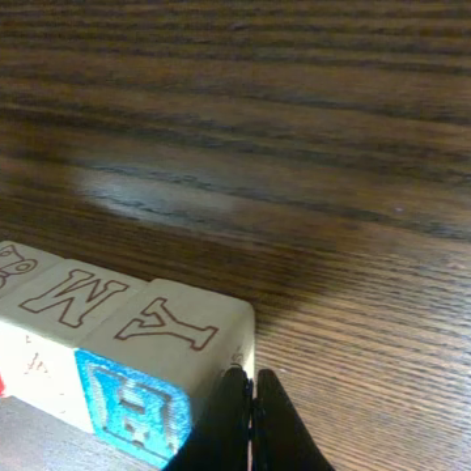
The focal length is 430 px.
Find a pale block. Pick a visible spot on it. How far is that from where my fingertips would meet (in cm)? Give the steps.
Where the fingertips would meet: at (247, 389), depth ~ 9.5 cm
Pale block: at (41, 319), depth ~ 10.1 cm
Forward = object depth - fingertip depth = 10.1 - 9.5 = 0.6 cm
Right of the fingertips ~ -4.9 cm
Down from the fingertips ~ -1.4 cm
Total distance = sqrt(forward**2 + right**2 + down**2) = sqrt(0.6**2 + (-4.9)**2 + (-1.4)**2) = 5.1 cm
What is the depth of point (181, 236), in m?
0.106
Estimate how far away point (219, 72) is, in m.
0.084
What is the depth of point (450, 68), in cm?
6.7
